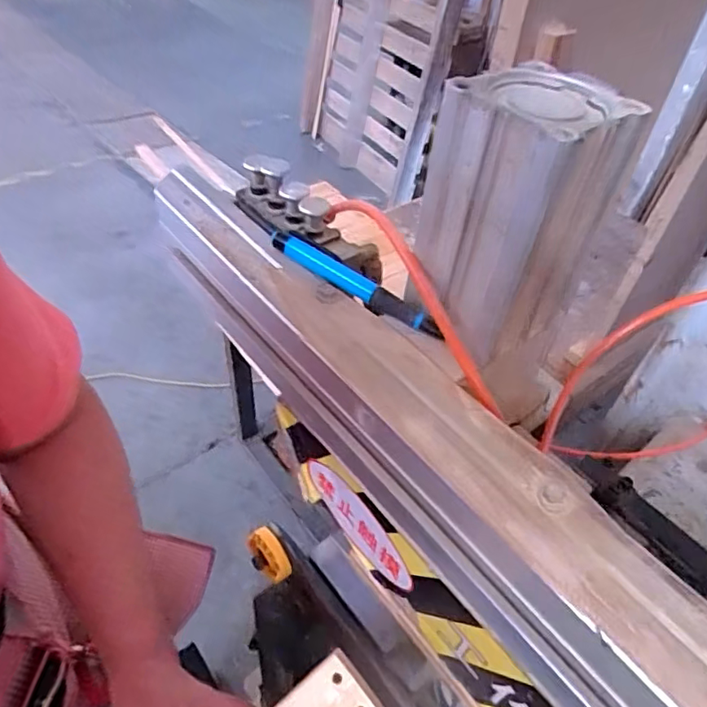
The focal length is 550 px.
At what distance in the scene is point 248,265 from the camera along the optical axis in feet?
1.107

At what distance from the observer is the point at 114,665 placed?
13.29 inches

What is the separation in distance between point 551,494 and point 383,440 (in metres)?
0.085

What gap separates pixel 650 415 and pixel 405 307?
2.181ft

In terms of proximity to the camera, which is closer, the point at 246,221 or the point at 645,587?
the point at 645,587

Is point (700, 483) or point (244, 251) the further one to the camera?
point (700, 483)

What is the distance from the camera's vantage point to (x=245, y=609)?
1294 millimetres

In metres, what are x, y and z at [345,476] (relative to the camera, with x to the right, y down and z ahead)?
(-0.005, 0.076, 0.338)

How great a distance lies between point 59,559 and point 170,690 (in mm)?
121

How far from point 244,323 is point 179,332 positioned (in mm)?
1583

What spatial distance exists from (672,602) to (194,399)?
1577mm

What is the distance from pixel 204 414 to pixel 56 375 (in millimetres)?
1272

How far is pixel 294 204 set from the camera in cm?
33.9

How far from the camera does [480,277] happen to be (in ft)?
0.893

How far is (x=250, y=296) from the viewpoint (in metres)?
0.340

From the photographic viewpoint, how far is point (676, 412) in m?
0.774

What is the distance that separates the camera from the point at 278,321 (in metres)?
0.318

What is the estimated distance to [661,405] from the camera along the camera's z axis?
2.595 feet

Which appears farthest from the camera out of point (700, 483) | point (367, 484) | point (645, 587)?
point (700, 483)

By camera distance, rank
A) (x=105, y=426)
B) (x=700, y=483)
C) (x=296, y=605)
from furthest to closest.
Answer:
(x=700, y=483)
(x=296, y=605)
(x=105, y=426)

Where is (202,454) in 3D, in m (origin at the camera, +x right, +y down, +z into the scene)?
(-0.428, 0.285, 1.549)

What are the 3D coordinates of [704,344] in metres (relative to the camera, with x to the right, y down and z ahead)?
(0.453, -0.012, 0.704)

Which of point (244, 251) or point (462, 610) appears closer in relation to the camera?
point (462, 610)
